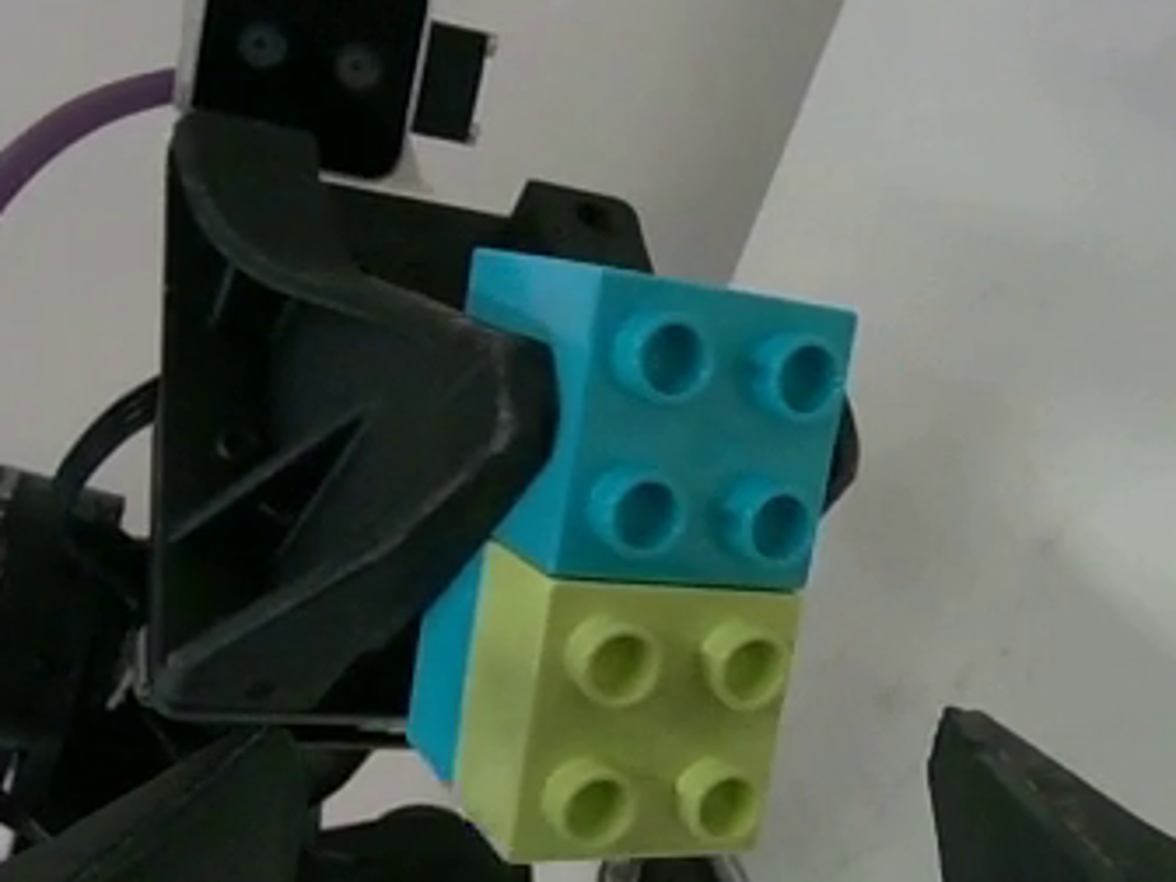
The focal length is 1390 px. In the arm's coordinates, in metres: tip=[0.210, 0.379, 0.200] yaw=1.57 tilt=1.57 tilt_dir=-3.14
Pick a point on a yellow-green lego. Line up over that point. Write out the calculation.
Yellow-green lego: at (624, 705)
Where the gripper would land: (616, 745)
Gap right in the picture ≈ 0.006 m
Gap up in the picture ≈ 0.001 m
Picture right, in the arm's axes = (cos(yaw), sin(yaw)) = (cos(1.57), sin(1.57)) = (0.001, 1.000)
Picture up, in the arm's axes = (-sin(yaw), cos(yaw)) = (-1.000, 0.001)
Move = gap right × picture right + gap up × picture up = 0.006 × (0.001, 1.000) + 0.001 × (-1.000, 0.001) = (-0.001, 0.006) m
New position = tip + move = (0.210, 0.379) + (-0.001, 0.006) = (0.209, 0.385) m
Length of the move = √((-0.001)² + 0.006²) = 0.006 m
Lined up to begin with (within 0.02 m)? 0.006 < 0.02, so yes
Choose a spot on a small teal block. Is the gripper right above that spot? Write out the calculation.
Small teal block: at (701, 397)
Where the gripper would land: (616, 745)
Gap right in the picture ≈ 0.029 m
Gap up in the picture ≈ 0.025 m
Picture right, in the arm's axes = (cos(yaw), sin(yaw)) = (cos(1.57), sin(1.57)) = (0.001, 1.000)
Picture up, in the arm's axes = (-sin(yaw), cos(yaw)) = (-1.000, 0.001)
Move = gap right × picture right + gap up × picture up = 0.029 × (0.001, 1.000) + 0.025 × (-1.000, 0.001) = (-0.025, 0.029) m
New position = tip + move = (0.210, 0.379) + (-0.025, 0.029) = (0.185, 0.408) m
Length of the move = √((-0.025)² + 0.029²) = 0.038 m
Lined up (within 0.02 m)? 0.038 ≥ 0.02, so no
